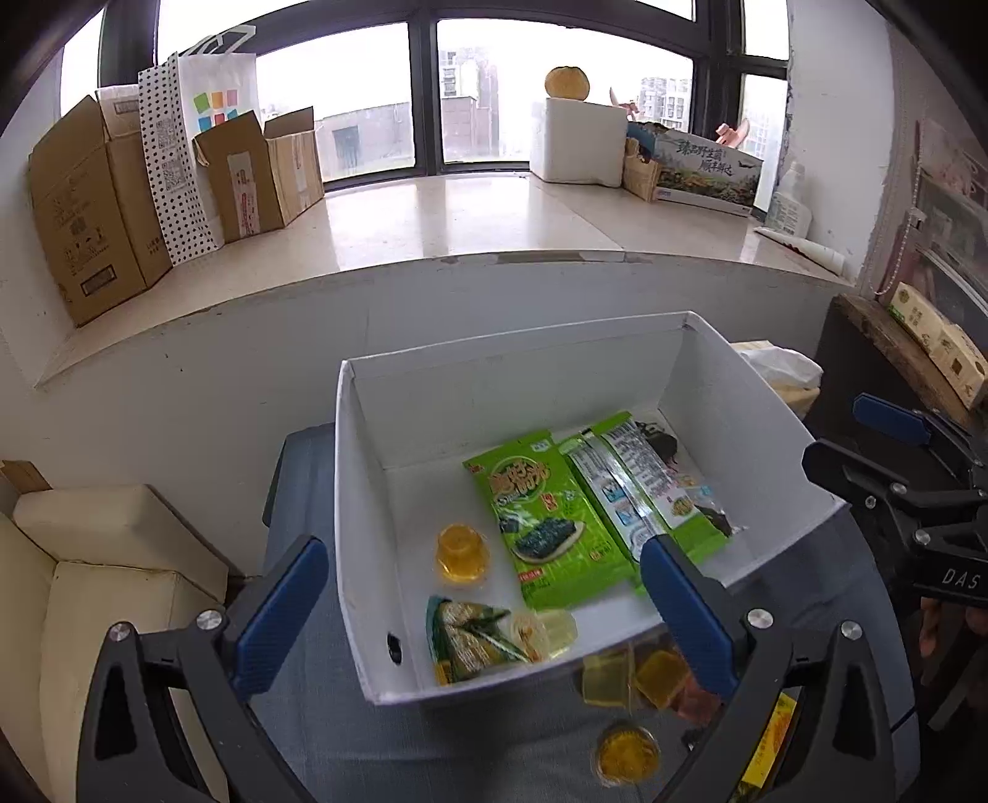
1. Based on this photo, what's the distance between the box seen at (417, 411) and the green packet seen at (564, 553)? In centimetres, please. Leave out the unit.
14.9
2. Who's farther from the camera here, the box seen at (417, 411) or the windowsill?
windowsill
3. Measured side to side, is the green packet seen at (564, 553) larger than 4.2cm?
Yes
